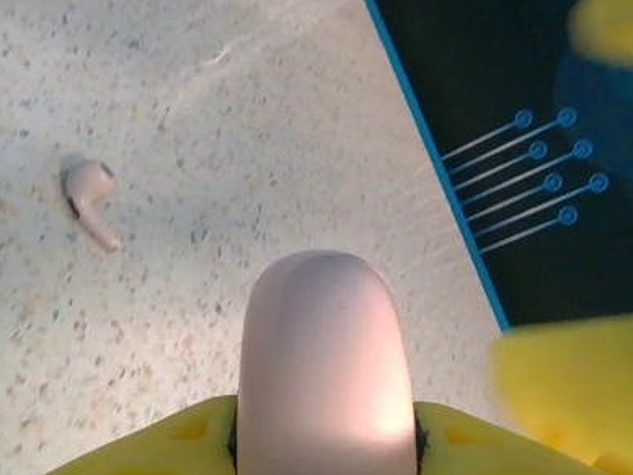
[INFO] which nearer pixel x=322, y=451 or pixel x=609, y=165: Pixel x=322, y=451
[INFO] depth of pixel x=10, y=361: 0.180 meters
[INFO] farther from camera (pixel x=46, y=227 vs pixel x=490, y=289): Pixel x=490, y=289
[INFO] pixel x=397, y=119 depth estimate: 0.592 meters
[INFO] estimated depth of pixel x=498, y=307: 0.646 meters
[INFO] d(pixel x=46, y=227, pixel x=490, y=289): 0.517 meters
